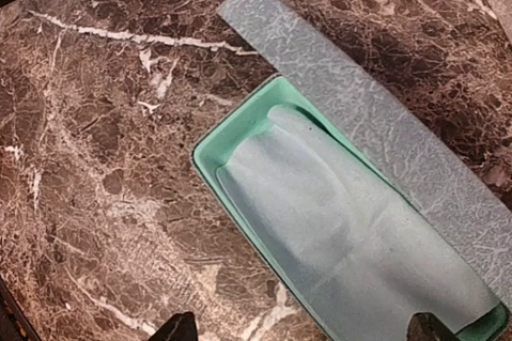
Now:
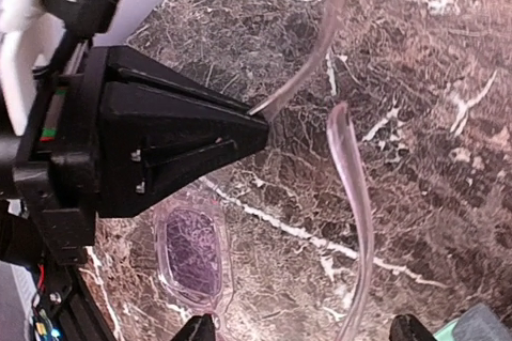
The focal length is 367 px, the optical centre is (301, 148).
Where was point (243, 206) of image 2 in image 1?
[77, 29]
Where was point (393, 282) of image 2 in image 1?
[211, 59]
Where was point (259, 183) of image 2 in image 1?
[94, 4]
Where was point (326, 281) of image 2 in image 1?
[143, 74]
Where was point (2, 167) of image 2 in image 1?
moved
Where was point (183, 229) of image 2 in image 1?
[25, 69]
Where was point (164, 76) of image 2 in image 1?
moved
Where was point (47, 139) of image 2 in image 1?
moved
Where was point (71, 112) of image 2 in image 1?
moved
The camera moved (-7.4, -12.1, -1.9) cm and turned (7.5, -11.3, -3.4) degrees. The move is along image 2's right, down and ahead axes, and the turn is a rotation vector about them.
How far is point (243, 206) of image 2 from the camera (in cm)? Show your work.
Match in image 1: (77, 29)
Lens distortion: too large to triangulate
Depth ≈ 31.0 cm
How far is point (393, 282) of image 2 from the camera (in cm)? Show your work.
Match in image 1: (211, 59)
Lens distortion: too large to triangulate
Depth ≈ 24.1 cm
